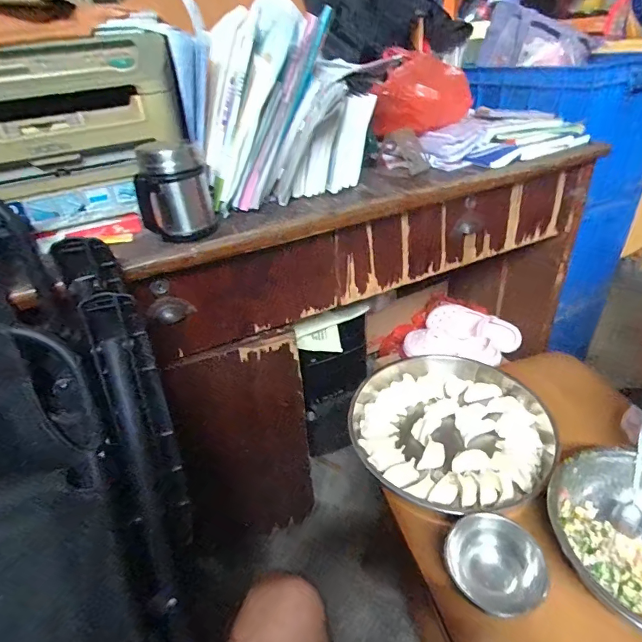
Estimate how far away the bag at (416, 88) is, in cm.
81.1
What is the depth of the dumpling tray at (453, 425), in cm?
70.5
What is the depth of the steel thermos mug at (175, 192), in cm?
59.1
